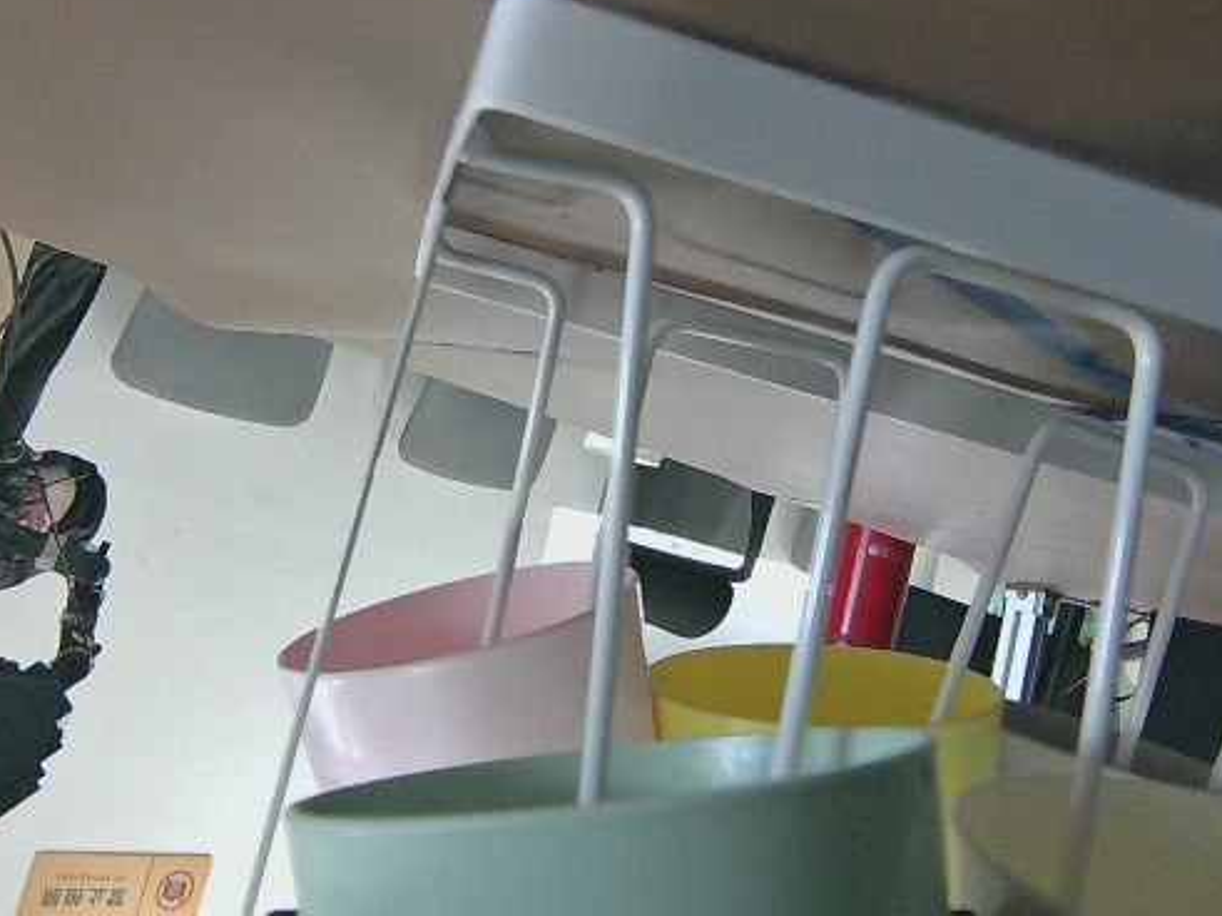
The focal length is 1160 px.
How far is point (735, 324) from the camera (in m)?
0.259
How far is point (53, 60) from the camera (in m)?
0.212
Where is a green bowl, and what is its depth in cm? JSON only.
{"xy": [695, 835], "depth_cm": 12.6}
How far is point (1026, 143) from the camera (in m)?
0.137
